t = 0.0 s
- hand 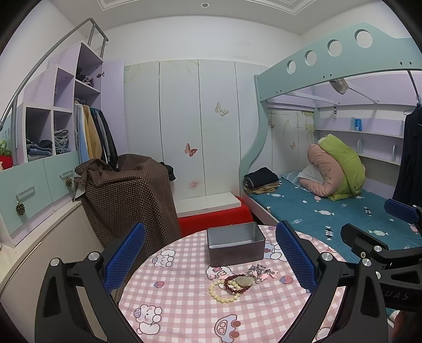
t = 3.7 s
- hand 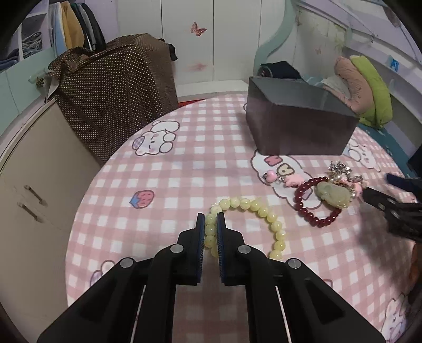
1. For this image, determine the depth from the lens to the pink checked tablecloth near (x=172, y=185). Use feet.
I'd estimate 0.5 ft.
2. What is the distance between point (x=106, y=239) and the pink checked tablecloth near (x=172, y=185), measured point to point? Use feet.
Around 0.3 ft, point to point.
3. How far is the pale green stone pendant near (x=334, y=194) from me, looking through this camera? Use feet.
The depth is 0.5 ft.
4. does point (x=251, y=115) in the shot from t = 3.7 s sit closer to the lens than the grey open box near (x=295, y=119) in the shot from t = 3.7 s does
No
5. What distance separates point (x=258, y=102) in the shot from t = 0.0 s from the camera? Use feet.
Its depth is about 5.4 ft.
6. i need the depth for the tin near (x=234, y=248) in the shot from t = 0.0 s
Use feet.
The depth is 1.2 ft.
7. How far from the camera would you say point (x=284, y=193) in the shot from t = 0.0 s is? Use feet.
Close to 4.9 ft.
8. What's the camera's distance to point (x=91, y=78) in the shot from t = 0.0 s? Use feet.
3.2 ft, roughly.
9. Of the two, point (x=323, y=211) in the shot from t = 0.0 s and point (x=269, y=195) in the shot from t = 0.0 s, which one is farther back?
Point (x=269, y=195) in the shot from t = 0.0 s, it's more distant.
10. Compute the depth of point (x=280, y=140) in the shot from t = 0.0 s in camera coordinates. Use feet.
5.9 ft.
